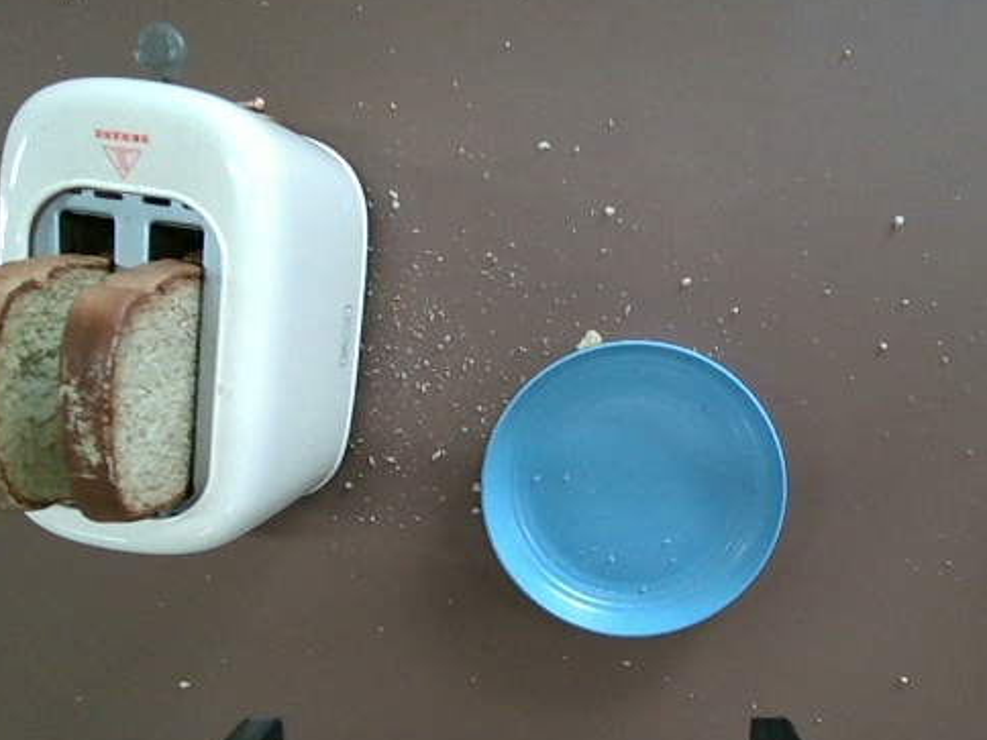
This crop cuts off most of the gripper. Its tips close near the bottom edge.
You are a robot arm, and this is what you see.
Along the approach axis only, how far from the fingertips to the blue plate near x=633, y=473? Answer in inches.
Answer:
14.5 inches.
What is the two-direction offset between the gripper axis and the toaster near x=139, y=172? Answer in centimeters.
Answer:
18.1 centimeters left, 16.3 centimeters up.
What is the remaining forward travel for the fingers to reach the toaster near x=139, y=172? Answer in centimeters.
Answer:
19.8 centimeters.
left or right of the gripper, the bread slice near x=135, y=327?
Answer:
Left.
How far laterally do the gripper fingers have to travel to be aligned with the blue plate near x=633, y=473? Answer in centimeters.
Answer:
5.2 centimeters right.
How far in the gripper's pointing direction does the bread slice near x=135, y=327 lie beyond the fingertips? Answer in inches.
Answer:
6.0 inches.
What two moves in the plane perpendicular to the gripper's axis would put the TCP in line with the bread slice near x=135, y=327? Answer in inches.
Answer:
6.3 inches left, 3.6 inches up.
